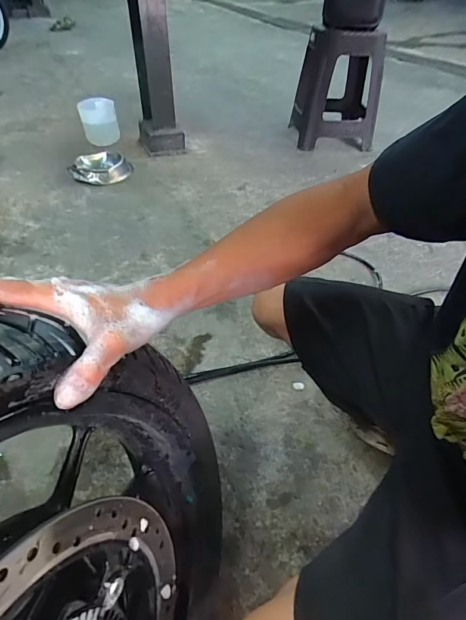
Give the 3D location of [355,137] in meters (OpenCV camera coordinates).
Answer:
(0.546, -0.772, 1.716)

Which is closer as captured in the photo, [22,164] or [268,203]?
[268,203]

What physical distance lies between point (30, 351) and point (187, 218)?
3.629 ft

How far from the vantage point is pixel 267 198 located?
139.5cm

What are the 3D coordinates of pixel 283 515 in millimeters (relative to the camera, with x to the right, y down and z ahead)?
(84, 339, 634)

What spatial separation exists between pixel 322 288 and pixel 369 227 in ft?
0.722

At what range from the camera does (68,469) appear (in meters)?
0.337

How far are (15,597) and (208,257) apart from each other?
10.81 inches

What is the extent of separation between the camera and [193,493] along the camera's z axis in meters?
0.456

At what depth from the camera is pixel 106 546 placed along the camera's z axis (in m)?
0.306

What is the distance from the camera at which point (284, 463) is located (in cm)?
69.8

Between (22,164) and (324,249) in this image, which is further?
(22,164)

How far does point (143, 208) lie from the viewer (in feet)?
4.344

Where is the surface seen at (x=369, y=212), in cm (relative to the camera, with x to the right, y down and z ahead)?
(13.2, -9.4, 37.0)

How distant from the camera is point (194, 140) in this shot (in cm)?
169.4

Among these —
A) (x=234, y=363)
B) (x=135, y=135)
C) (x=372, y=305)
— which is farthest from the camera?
(x=135, y=135)

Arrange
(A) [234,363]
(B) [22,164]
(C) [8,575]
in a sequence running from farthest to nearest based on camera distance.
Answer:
(B) [22,164]
(A) [234,363]
(C) [8,575]

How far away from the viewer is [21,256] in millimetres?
1131

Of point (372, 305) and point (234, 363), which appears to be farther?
point (234, 363)

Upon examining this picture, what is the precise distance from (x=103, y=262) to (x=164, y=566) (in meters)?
0.881

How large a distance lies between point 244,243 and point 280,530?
19.61 inches

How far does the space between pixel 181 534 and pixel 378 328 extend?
0.368 m

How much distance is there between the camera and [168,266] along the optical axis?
3.697ft
